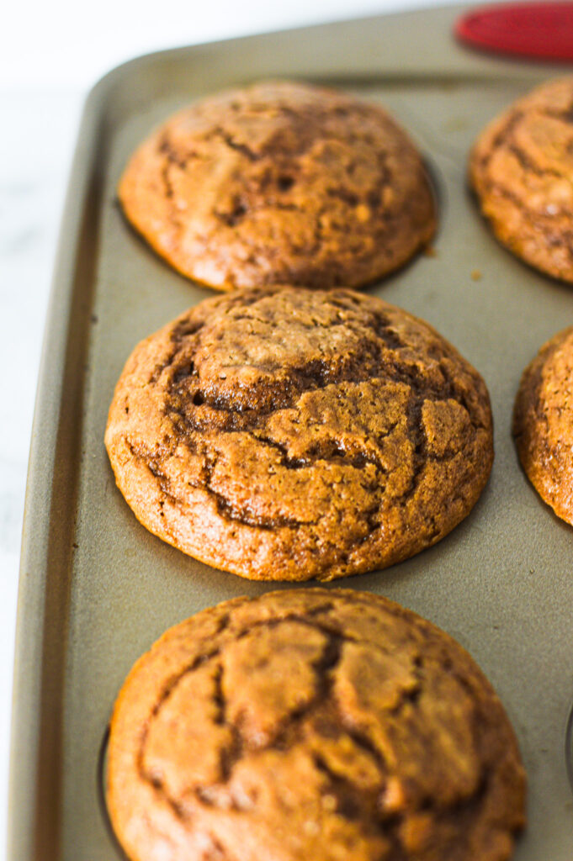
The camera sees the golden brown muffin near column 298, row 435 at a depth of 9in.
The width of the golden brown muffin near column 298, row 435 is 3in.
